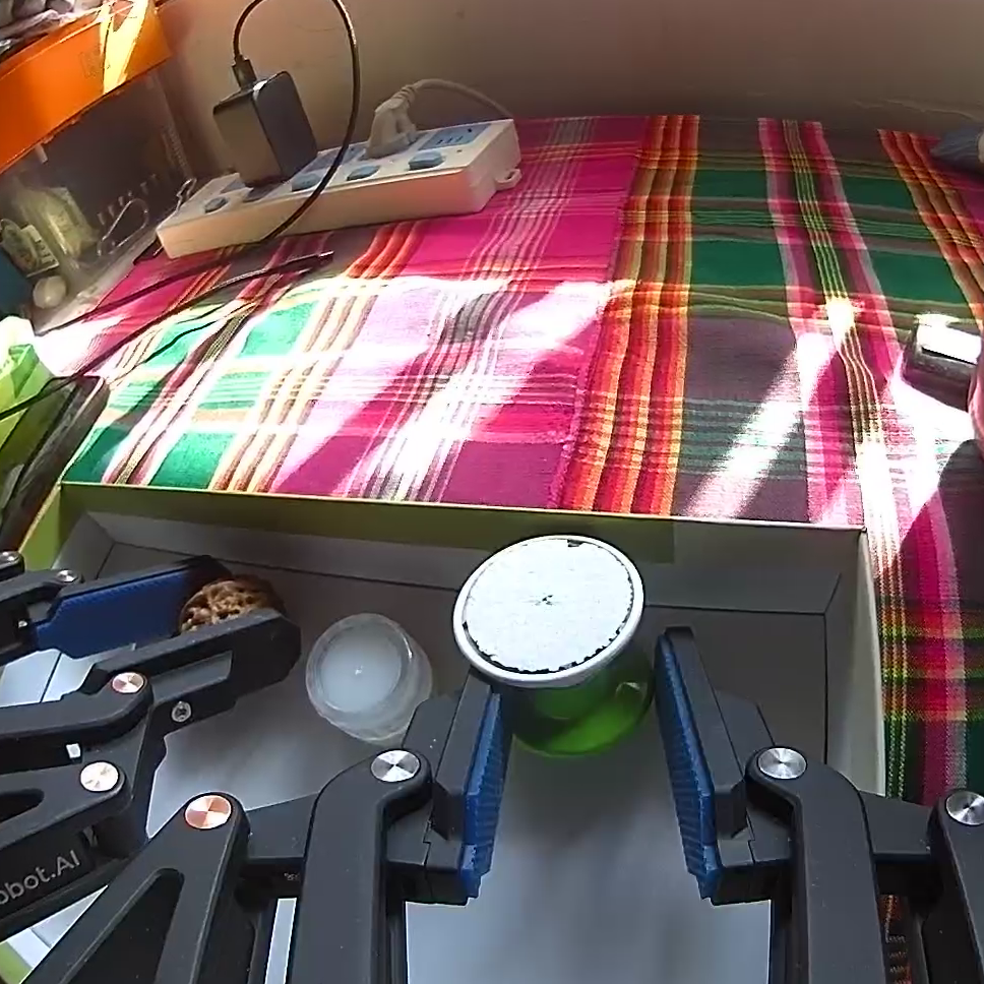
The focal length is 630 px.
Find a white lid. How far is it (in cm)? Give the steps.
Pixel: (547, 612)
Edge pixels: (453, 611), (641, 611)
Span in the image = 641 - 453 = 188 px
True span ~ 3.4 cm
Distance from the camera = focal length * true span / span in the image = 630 * 3.4 / 188 = 11.4 cm
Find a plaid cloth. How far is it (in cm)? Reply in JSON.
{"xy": [677, 322], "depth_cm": 20.7}
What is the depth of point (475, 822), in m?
0.072
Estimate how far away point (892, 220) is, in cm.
24.2
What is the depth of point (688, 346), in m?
0.200
